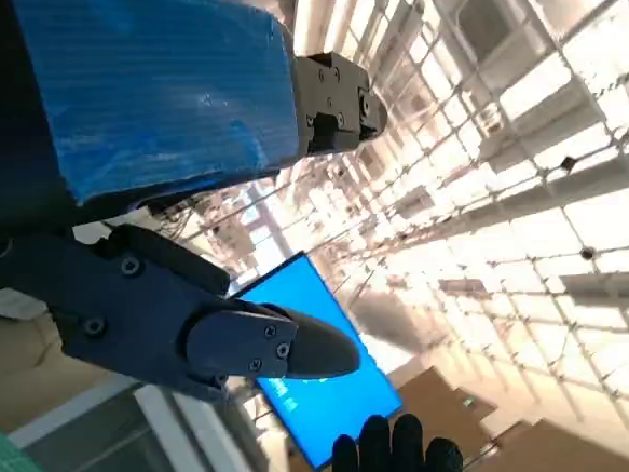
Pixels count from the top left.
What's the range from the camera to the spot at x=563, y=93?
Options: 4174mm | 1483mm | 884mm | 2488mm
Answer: 2488mm
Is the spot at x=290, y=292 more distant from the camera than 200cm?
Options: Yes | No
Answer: No
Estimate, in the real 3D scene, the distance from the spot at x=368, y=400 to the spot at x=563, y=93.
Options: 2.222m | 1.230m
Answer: 2.222m
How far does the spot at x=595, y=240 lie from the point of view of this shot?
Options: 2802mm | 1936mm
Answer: 2802mm
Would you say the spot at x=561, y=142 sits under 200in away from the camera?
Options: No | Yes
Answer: Yes
